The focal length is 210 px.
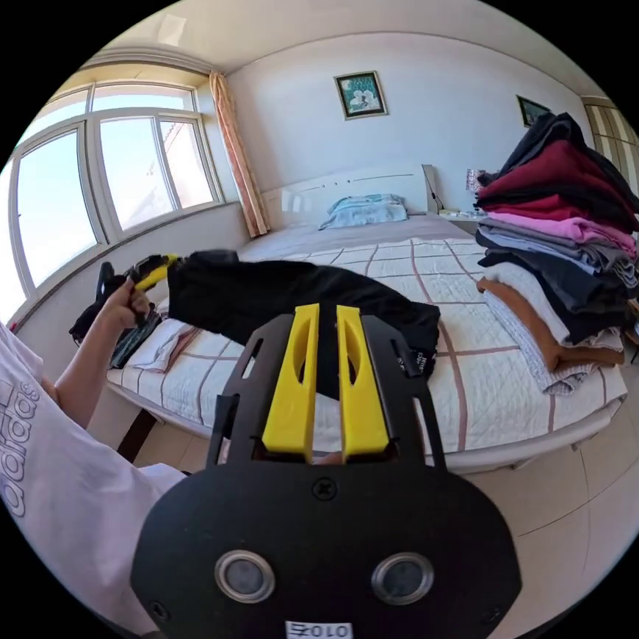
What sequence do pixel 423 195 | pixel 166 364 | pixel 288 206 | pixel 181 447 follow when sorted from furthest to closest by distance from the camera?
pixel 288 206 > pixel 423 195 > pixel 181 447 > pixel 166 364

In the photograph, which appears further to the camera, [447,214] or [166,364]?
[447,214]

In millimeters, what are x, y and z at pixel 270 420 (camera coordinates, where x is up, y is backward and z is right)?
(-34, -64, -17)

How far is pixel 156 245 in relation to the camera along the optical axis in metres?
1.281

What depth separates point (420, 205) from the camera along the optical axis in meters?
1.947

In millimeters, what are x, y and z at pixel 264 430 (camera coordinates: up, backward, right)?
(-37, -62, -19)

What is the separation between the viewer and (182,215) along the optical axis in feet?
4.910

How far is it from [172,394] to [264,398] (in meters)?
0.631

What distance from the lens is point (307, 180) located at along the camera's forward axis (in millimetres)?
2176

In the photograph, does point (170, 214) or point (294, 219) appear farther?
point (294, 219)

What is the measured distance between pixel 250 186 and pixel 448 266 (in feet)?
7.632

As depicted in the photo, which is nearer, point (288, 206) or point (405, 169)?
point (405, 169)

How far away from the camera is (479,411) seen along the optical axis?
0.260 metres

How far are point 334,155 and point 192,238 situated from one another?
5.774 feet

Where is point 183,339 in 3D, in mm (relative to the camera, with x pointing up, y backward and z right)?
(-65, -661, -495)

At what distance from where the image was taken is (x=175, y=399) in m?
0.492

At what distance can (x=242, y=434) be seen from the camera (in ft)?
0.195

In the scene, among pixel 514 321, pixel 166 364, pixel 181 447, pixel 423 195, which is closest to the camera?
pixel 514 321

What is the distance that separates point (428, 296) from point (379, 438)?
593 mm

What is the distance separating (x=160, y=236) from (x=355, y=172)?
2051 mm

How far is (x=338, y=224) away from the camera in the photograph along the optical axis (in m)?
1.891

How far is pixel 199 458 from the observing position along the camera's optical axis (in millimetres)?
918

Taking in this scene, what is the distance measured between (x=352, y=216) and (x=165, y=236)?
1669 millimetres
